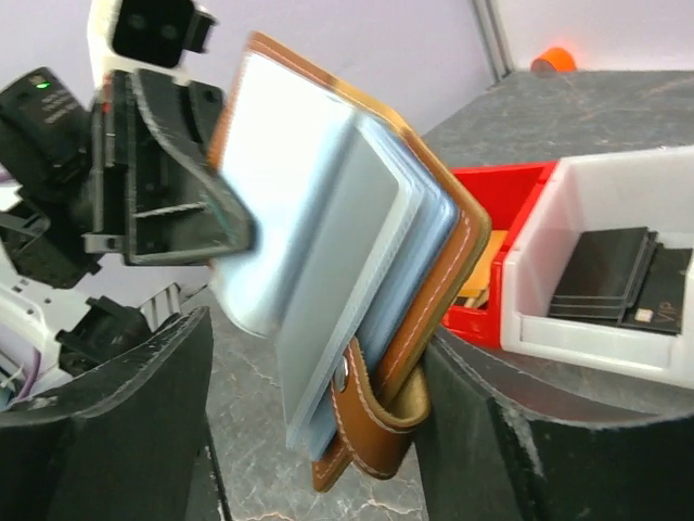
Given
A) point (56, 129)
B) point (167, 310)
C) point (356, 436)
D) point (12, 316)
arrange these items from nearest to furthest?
point (356, 436)
point (56, 129)
point (12, 316)
point (167, 310)

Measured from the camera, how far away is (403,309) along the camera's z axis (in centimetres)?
12.2

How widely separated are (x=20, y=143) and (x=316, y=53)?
57.7 centimetres

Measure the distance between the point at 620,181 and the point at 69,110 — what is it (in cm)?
42.5

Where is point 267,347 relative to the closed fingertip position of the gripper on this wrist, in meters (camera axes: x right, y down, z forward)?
(-0.081, 0.085, 0.396)

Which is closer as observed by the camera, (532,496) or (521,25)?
(532,496)

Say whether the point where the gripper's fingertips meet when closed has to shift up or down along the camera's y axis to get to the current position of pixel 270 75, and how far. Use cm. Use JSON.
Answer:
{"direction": "up", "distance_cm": 8.8}

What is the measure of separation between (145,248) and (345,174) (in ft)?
0.400

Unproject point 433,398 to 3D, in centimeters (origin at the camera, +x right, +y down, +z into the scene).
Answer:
(1.9, 3.2, 10.9)

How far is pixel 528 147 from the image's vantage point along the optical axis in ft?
2.061

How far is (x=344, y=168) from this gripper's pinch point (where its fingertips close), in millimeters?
51

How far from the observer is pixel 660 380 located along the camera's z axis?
0.299 metres

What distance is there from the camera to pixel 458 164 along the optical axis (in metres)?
0.674

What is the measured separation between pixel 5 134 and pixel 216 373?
1.168 feet

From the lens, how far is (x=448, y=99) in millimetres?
893

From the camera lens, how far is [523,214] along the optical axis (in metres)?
0.397

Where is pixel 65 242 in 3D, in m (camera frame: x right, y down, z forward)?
(-0.203, -0.013, 0.321)

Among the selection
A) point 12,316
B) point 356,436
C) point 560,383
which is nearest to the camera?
point 356,436

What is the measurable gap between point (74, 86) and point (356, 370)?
69.3 cm

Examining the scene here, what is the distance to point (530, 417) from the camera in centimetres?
6.6

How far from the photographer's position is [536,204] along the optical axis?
15.75 inches

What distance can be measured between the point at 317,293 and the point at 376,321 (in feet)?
0.126

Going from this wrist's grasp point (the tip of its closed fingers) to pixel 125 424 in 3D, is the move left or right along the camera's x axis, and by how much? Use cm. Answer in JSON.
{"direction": "left", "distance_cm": 2.3}

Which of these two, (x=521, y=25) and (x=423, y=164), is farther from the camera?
(x=521, y=25)

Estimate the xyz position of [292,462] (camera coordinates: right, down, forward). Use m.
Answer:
(-0.048, 0.175, 0.402)

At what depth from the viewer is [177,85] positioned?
0.786 ft

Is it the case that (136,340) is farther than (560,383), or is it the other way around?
(136,340)
